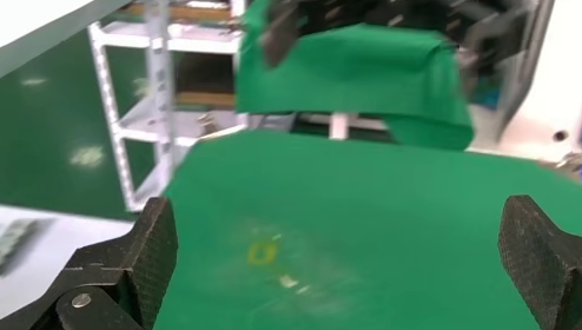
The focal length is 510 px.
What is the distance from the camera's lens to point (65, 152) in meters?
2.218

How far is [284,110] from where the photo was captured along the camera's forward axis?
55.74 inches

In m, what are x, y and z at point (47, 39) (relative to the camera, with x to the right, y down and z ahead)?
(-0.219, -0.113, 0.467)

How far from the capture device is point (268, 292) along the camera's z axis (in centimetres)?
54.1

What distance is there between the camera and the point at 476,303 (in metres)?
0.540

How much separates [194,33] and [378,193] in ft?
3.405

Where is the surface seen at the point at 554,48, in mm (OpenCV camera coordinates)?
(872, -383, 1680)

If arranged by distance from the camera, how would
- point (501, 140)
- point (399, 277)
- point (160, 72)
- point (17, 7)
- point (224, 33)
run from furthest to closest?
point (501, 140) > point (224, 33) > point (160, 72) > point (399, 277) > point (17, 7)

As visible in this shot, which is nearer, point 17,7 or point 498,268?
point 17,7

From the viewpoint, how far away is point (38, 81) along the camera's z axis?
2.776 metres

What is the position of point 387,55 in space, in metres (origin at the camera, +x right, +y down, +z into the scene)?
(0.257, -0.290, 1.371)

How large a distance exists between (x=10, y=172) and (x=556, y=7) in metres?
2.103

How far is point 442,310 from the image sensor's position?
530 millimetres

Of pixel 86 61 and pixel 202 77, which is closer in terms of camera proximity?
pixel 202 77

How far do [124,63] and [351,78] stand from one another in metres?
1.973

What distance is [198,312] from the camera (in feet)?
1.688

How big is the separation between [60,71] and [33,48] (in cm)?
271.6

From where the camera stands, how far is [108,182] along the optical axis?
2052 mm

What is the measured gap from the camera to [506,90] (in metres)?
1.985

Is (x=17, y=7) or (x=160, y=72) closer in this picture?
(x=17, y=7)

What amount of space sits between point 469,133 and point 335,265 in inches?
33.83

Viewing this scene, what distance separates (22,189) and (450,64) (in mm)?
1640

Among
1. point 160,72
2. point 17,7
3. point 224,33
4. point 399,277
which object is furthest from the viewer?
point 224,33
